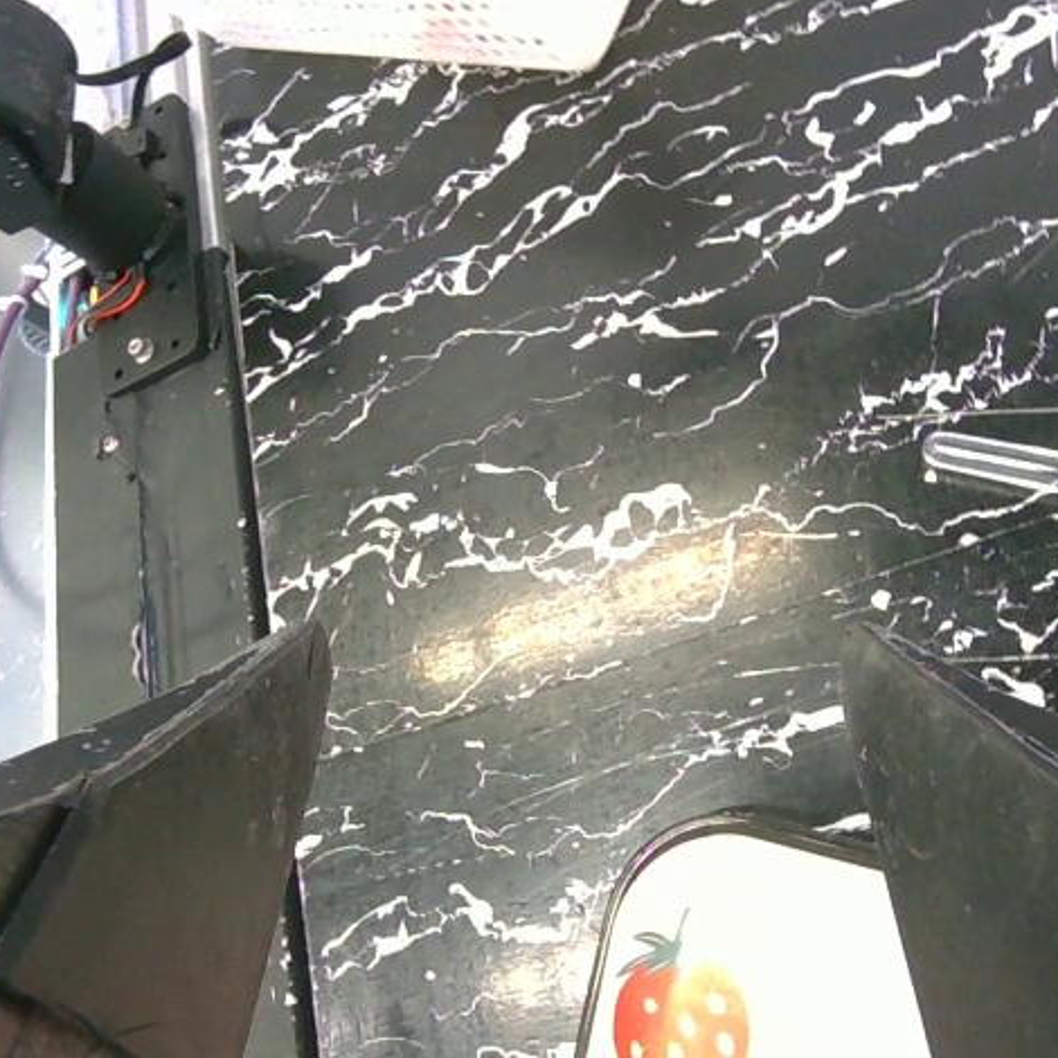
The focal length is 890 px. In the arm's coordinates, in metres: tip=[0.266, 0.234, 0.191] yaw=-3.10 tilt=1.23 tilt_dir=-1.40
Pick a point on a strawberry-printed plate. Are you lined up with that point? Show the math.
Strawberry-printed plate: pixel (750, 933)
Going straight down, the gripper lands at: (763, 744)
Gap right in the image ≈ -0.008 m
Gap up in the image ≈ -0.062 m
Image right, in the arm's axes = (cos(yaw), sin(yaw)) = (cos(-3.10), sin(-3.10)) = (-0.999, -0.042)
Image up, in the arm's axes = (-sin(yaw), cos(yaw)) = (0.042, -0.999)
Move = gap right × image right + gap up × image up = -0.008 × (-0.999, -0.042) + (-0.062) × (0.042, -0.999) = (0.005, 0.062) m
New position = tip + move = (0.266, 0.234) + (0.005, 0.062) = (0.271, 0.296) m
Length of the move = √(0.005² + 0.062²) = 0.062 m
Lined up (within 0.02 m)? 0.062 ≥ 0.02, so no
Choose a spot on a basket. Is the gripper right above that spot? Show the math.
Basket: pixel (554, 23)
Going straight down, the gripper lands at: (763, 744)
Gap right in the image ≈ -0.062 m
Gap up in the image ≈ 0.311 m
Image right, in the arm's axes = (cos(yaw), sin(yaw)) = (cos(-3.10), sin(-3.10)) = (-0.999, -0.042)
Image up, in the arm's axes = (-sin(yaw), cos(yaw)) = (0.042, -0.999)
Move = gap right × image right + gap up × image up = -0.062 × (-0.999, -0.042) + 0.311 × (0.042, -0.999) = (0.075, -0.308) m
New position = tip + move = (0.266, 0.234) + (0.075, -0.308) = (0.341, -0.074) m
Length of the move = √(0.075² + (-0.308)²) = 0.317 m
Lined up (within 0.02 m)? 0.317 ≥ 0.02, so no
